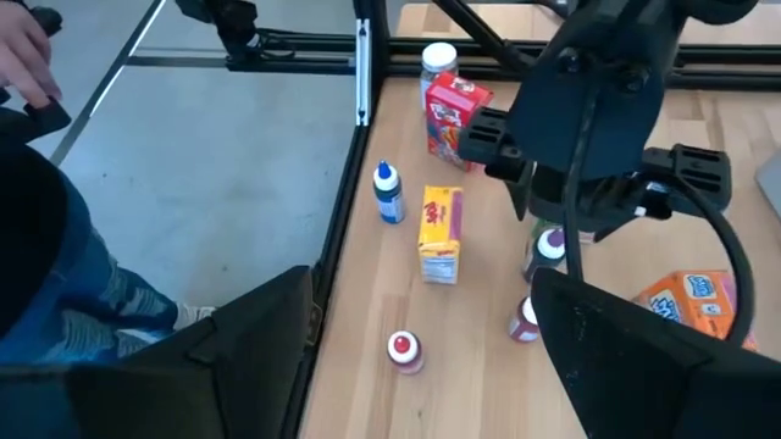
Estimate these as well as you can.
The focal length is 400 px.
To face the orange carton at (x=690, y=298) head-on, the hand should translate 10 inches right and 5 inches down.
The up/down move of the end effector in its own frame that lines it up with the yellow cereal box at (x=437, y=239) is 4 inches down.
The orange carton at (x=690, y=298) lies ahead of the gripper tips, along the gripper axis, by 8 inches.
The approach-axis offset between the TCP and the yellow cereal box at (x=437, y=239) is 10 inches.
